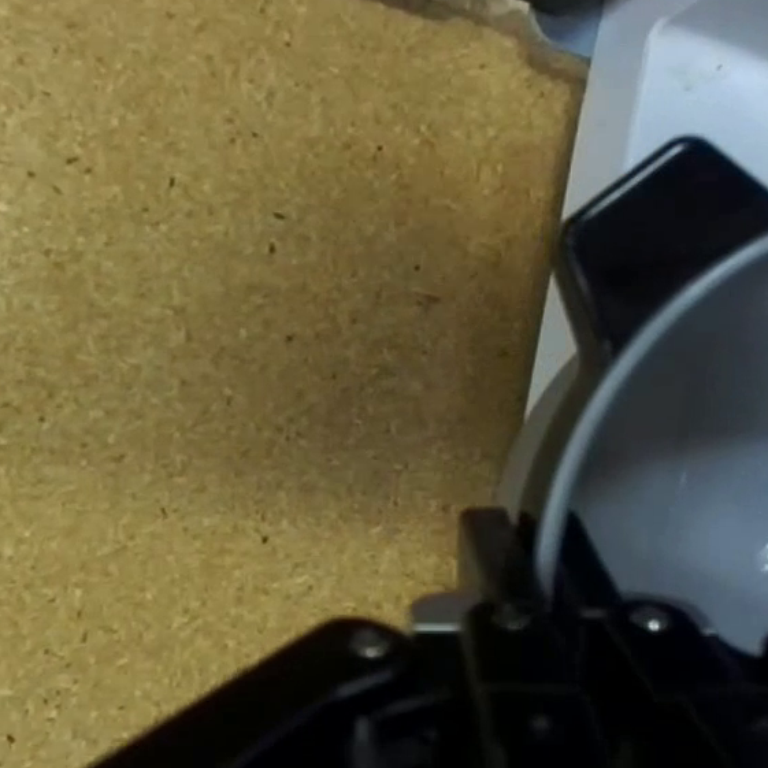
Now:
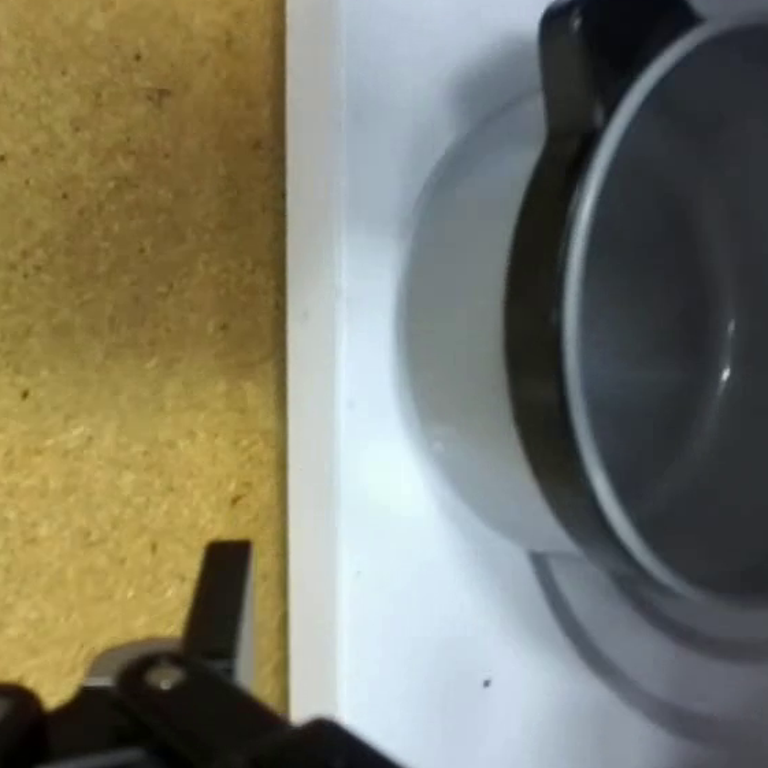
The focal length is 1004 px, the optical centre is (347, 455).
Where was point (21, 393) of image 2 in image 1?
[262, 538]
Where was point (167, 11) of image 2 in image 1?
[449, 233]
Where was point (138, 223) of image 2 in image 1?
[390, 408]
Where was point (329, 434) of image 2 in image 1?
hidden
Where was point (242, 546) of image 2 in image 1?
on the gripper
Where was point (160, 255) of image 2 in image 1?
[403, 437]
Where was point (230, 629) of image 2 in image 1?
on the gripper
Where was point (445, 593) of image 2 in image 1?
out of view
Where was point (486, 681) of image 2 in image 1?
out of view
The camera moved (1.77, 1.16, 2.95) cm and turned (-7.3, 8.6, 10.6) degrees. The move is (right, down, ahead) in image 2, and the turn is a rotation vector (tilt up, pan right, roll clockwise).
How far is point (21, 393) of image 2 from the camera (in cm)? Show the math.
Same point in image 1: (262, 538)
Lens distortion: small
Without the rotation = (262, 538) rotated by (7.3, -8.6, -10.6) degrees = (114, 439)
Shift in x = 114 - 21 = 93 px
Pixels from centre = 114 - 347 = -233 px
Depth = (focal length × move right - pixels from centre × move ahead) / shift = (1004 × 1.77 - (-233) × 2.95) / 93 = (1777.08 - (-687.35)) / 93 = 2464.43 / 93 = 26.5 cm
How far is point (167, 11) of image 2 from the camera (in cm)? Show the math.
Same point in image 1: (449, 233)
Lens distortion: small
Without the rotation = (449, 233) rotated by (7.3, -8.6, -10.6) degrees = (243, 93)
Shift in y = 93 - 11 = 82 px
Pixels from centre = 93 - 455 = -362 px
Depth = (focal length × move down - pixels from centre × move ahead) / shift = (1004 × 1.16 - (-362) × 2.95) / 82 = (1164.64 - (-1067.9)) / 82 = 2232.54 / 82 = 27.2 cm
